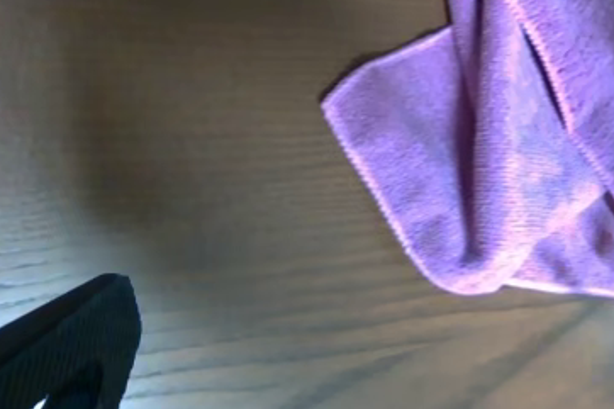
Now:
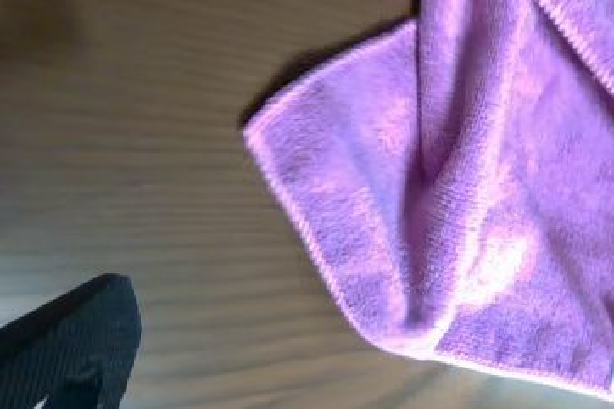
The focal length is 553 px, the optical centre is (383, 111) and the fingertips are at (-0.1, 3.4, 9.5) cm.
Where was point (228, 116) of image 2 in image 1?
[309, 97]
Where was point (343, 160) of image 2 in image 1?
[398, 122]
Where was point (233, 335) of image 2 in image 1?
[358, 296]
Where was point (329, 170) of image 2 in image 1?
[388, 131]
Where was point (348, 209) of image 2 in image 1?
[407, 163]
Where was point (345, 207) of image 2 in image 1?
[404, 162]
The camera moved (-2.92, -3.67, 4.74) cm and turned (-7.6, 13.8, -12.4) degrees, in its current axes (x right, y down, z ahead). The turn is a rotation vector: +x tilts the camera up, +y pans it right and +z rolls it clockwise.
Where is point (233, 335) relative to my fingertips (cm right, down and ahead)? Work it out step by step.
Match in image 1: (358, 296)
Lens distortion: small
With the camera's turn undone = (358, 296) rotated by (7.6, -13.8, 12.4) degrees = (192, 200)
Disparity in y = 200 - 335 = -135 px
Pixels from centre = 200 - 111 = 89 px
Depth = (focal length * move down - pixels from centre * move ahead) / disparity = (553 * (-3.67) - 89 * 4.74) / (-135) = (-2029.51 - 421.86) / (-135) = -2451.37 / (-135) = 18.2 cm
Right of the camera = (x - centre x) * depth / focal length = (233 - 383) * 18.2 / 553 = -4.9 cm
Down from the camera = (y - centre y) * depth / focal length = (335 - 111) * 18.2 / 553 = 7.4 cm
Offset = (right, down, depth) - fingertips = (-4.9, 7.4, 18.2) - (-0.1, 3.4, 9.5) = (-4.8, 4.0, 8.7) cm
If I closed now, would that point be between the fingertips? no
